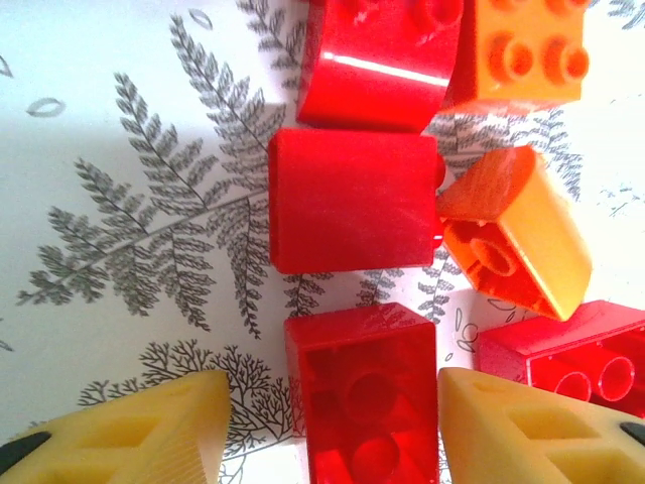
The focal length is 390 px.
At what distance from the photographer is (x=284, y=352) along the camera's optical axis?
104 millimetres

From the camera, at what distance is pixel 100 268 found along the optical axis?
0.294ft

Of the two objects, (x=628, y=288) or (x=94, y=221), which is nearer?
(x=94, y=221)

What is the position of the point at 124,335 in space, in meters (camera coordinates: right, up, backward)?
(-0.048, -0.022, -0.092)

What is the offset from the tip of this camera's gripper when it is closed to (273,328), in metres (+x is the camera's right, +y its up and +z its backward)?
(-0.015, 0.012, -0.009)

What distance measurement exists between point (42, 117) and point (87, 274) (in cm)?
3.5

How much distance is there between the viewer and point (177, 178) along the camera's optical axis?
9.2 centimetres

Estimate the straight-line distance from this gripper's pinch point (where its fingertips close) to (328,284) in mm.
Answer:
26

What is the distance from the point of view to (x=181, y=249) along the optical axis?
9.4 centimetres

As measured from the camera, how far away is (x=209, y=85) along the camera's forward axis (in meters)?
0.092

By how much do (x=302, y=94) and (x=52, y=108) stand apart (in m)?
0.054

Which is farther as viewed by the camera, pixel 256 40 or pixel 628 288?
pixel 628 288

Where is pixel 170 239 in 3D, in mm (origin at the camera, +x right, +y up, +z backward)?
(-37, 1, -93)

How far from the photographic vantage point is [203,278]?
9.6 cm

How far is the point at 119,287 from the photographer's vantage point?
0.299 feet

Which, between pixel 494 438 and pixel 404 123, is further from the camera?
pixel 404 123

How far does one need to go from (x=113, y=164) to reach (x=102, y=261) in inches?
0.87

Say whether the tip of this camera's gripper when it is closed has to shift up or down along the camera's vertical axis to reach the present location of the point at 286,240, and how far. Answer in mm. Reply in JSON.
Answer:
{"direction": "up", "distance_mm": 35}

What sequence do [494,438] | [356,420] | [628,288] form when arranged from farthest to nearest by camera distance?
[628,288] > [356,420] > [494,438]

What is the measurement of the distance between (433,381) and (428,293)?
0.103 feet

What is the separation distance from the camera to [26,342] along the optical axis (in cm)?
8.7

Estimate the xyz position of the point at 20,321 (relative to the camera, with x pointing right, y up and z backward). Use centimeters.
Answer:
(-6.8, -1.7, -8.6)

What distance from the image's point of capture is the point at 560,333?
0.365 feet

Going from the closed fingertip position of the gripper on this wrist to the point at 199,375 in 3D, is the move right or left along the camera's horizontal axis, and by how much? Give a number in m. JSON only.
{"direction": "left", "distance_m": 0.030}

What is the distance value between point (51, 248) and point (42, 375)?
1.15 inches

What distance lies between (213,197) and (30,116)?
0.041 m

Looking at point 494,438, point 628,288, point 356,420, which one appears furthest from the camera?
point 628,288
